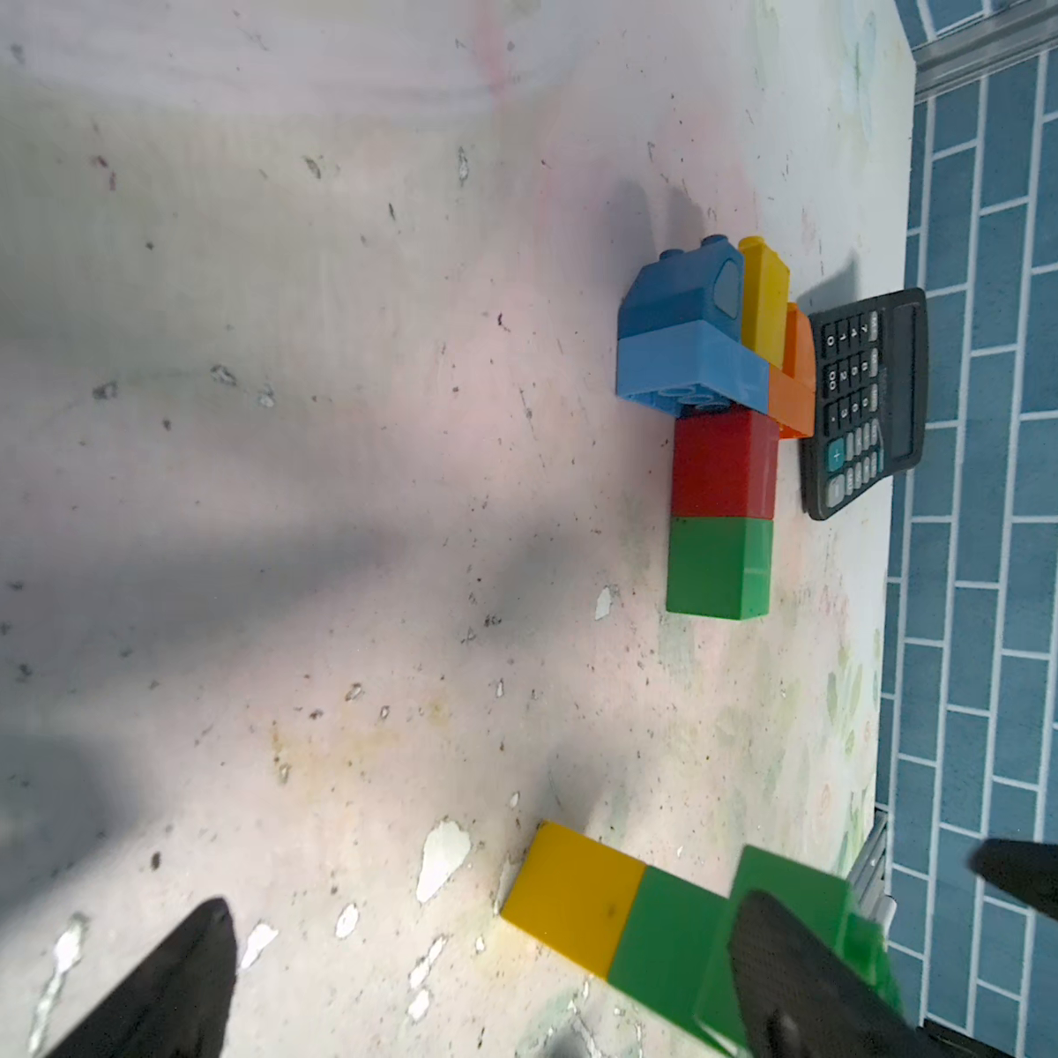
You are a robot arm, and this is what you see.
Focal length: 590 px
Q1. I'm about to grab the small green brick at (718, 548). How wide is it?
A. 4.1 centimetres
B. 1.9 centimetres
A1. A

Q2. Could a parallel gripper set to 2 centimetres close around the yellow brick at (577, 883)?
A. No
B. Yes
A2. A

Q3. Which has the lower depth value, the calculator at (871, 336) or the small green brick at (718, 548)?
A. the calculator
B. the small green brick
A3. B

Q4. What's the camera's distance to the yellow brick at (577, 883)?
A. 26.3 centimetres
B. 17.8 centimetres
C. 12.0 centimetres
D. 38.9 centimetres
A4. B

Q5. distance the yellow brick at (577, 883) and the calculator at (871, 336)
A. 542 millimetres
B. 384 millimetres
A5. B

